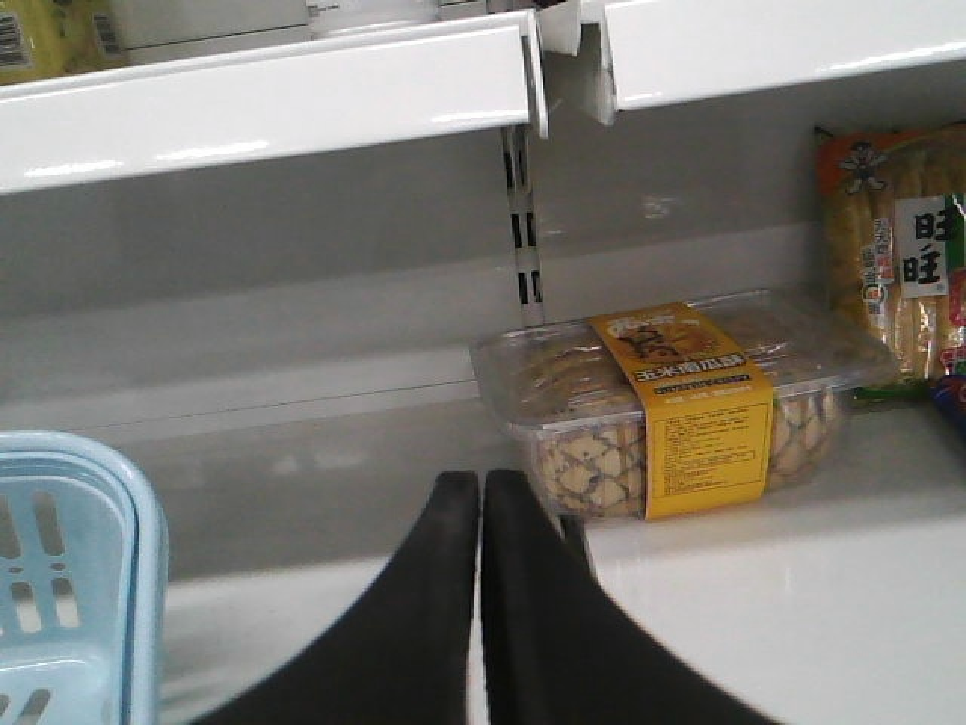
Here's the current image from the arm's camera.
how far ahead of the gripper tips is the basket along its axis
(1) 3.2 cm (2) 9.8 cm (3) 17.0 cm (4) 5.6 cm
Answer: 3
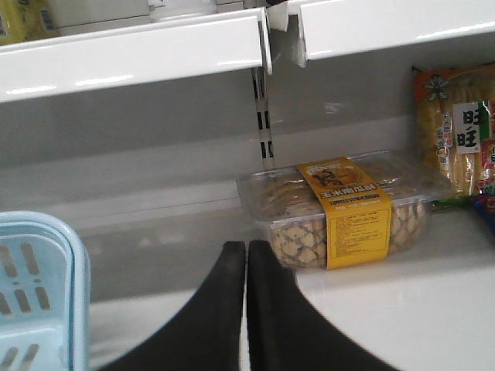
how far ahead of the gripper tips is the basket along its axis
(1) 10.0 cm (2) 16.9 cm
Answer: 2
